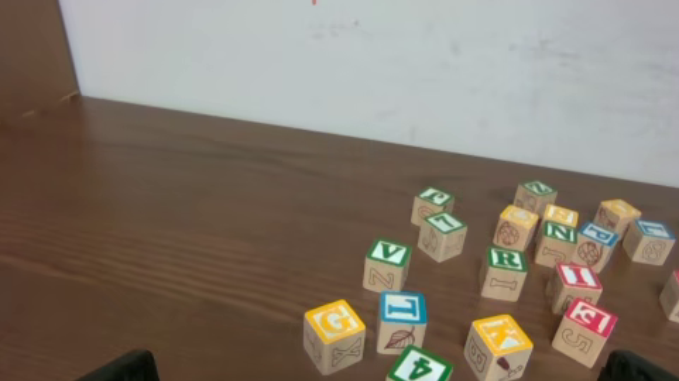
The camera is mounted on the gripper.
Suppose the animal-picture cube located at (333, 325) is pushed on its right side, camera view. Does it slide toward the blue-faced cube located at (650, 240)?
No.
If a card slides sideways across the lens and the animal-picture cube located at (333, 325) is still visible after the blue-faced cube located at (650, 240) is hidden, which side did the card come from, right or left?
Right.
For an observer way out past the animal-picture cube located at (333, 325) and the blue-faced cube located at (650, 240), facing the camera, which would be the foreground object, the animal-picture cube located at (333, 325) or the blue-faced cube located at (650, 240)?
The blue-faced cube.
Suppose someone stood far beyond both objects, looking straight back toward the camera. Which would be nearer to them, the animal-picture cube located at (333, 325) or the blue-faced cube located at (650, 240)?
The blue-faced cube.
